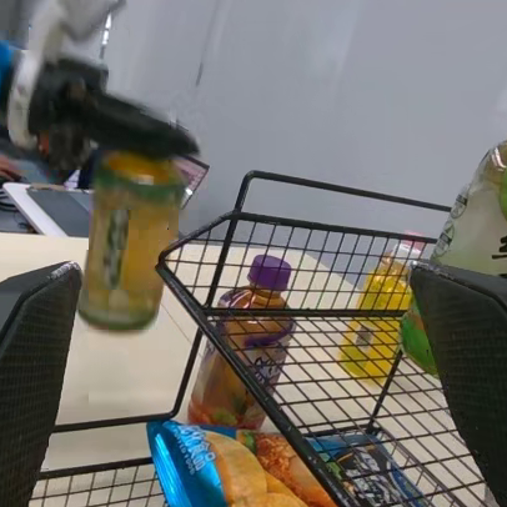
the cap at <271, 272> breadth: 0.023 m
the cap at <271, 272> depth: 0.356 m
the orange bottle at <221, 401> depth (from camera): 0.363 m
